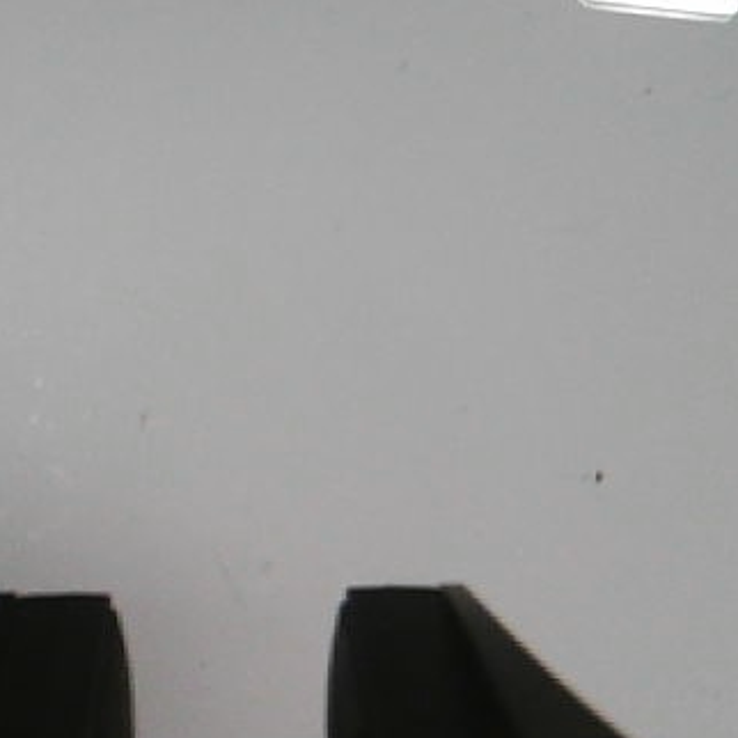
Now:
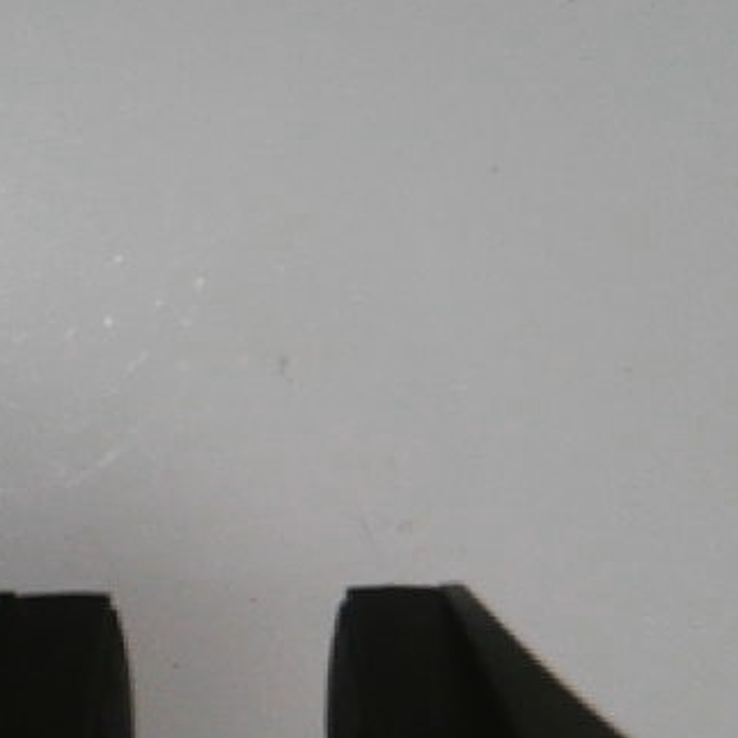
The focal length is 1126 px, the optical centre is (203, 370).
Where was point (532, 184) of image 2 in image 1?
[418, 209]
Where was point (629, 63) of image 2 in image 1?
[506, 90]
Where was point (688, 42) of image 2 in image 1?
[561, 68]
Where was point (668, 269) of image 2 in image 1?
[547, 286]
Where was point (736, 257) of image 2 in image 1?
[610, 273]
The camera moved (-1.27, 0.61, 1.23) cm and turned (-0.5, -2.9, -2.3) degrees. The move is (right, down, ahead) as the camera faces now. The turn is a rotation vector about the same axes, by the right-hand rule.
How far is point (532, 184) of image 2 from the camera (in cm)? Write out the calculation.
Match in image 1: (418, 209)
Lens distortion: small
With the camera's turn undone = (418, 209) rotated by (0.5, 2.9, 2.3) degrees = (485, 207)
Shift in x = 485 - 532 = -47 px
Pixels from centre = 485 - 203 = 282 px
Depth = (focal length · move right - pixels from centre · move ahead) / shift = (1126 · (-1.27) - 282 · 1.23) / (-47) = (-1430.02 - 346.86) / (-47) = -1776.88 / (-47) = 37.8 cm
